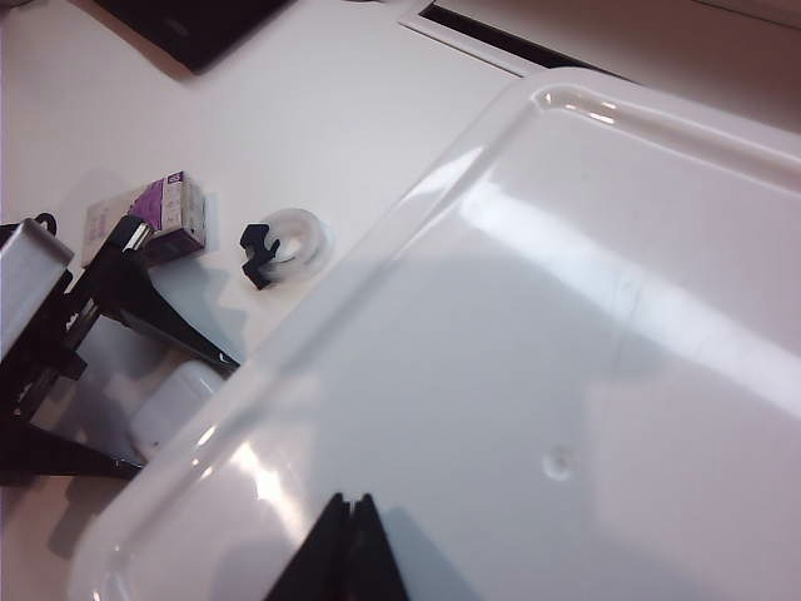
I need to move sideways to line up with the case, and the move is 12.2 cm left.
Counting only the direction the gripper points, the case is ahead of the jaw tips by 16.6 cm.
